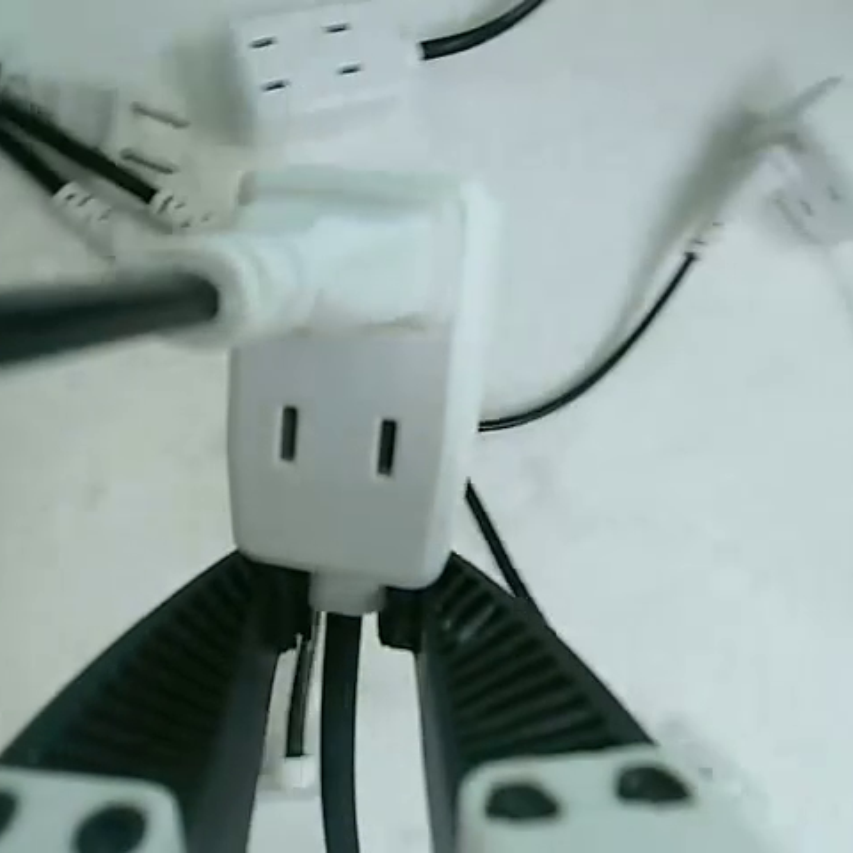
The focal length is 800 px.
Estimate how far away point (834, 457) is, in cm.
26.5
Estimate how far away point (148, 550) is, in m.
0.22
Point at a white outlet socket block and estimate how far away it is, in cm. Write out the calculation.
Pixel: (318, 66)
Edge pixels: (238, 84), (418, 53)
Size in pixels = sqrt((418 - 238)^2 + (84 - 53)^2) = 183 px
Physical size ≈ 5.3 cm
Depth = focal length * physical size / size in pixels = 800 * 5.3 / 183 = 23.2 cm
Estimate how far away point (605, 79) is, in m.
0.25
